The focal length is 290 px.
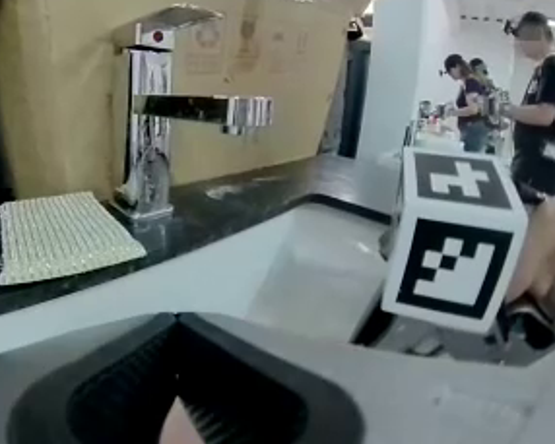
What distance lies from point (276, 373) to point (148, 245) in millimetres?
164

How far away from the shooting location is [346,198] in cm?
38.9

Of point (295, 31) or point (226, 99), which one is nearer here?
point (226, 99)

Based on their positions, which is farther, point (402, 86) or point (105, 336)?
point (402, 86)

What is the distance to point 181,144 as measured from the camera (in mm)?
314

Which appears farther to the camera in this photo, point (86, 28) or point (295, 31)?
point (295, 31)

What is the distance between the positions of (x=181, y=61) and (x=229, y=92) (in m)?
0.09

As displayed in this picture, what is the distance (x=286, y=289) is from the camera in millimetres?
375

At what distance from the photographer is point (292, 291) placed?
0.38m

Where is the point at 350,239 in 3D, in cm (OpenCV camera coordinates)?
(8.6, 2.1, 37.2)

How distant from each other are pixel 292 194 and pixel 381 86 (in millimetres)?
1222

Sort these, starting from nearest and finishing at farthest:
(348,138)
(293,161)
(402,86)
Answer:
1. (293,161)
2. (402,86)
3. (348,138)

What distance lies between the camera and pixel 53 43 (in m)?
0.15

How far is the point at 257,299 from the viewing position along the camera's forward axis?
34.6 cm

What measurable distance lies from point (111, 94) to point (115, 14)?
0.239ft

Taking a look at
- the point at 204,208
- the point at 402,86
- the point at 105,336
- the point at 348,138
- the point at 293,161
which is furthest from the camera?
the point at 348,138

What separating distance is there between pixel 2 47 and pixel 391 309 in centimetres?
36.0

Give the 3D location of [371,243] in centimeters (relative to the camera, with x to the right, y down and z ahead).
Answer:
(10.9, 2.6, 36.2)

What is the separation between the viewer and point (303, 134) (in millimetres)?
527

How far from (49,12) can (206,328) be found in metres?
0.24

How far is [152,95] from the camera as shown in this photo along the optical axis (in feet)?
0.58

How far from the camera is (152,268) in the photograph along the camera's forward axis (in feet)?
0.70

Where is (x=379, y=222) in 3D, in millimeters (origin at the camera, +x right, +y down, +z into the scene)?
(118, 2, 362)
